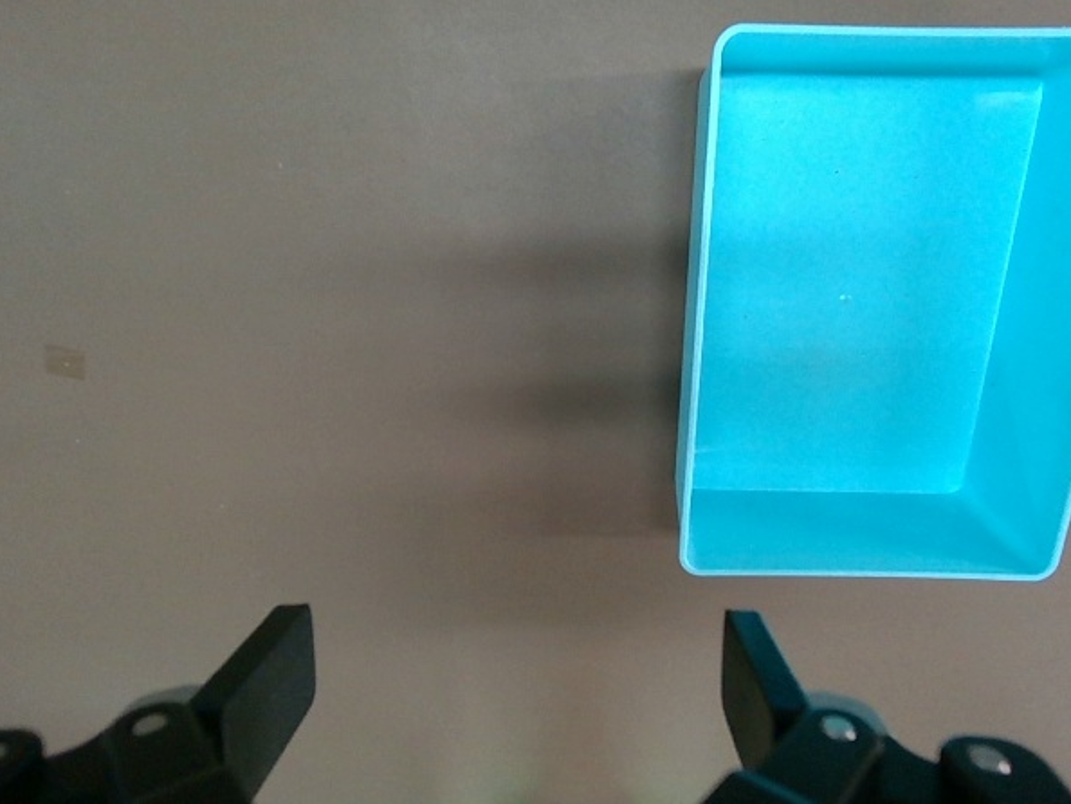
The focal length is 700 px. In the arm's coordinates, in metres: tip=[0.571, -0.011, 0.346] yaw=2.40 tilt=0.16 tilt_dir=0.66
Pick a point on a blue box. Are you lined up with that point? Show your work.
Blue box: pixel (920, 195)
Going straight down, the gripper lands at: (563, 324)
Error right in the picture: about 0.242 m
Error up in the picture: about 0.086 m
Picture right, in the arm's axes = (cos(yaw), sin(yaw)) = (cos(2.40), sin(2.40)) = (-0.737, 0.675)
Picture up, in the arm's axes = (-sin(yaw), cos(yaw)) = (-0.675, -0.737)
Move = error right * picture right + error up * picture up = 0.242 * (-0.737, 0.675) + 0.086 * (-0.675, -0.737) = (-0.236, 0.100) m
New position = tip + move = (0.571, -0.011) + (-0.236, 0.100) = (0.335, 0.089) m
Length of the move = sqrt((-0.236)^2 + 0.100^2) = 0.256 m
Lined up (within 0.02 m)? 0.256 >= 0.02, so no
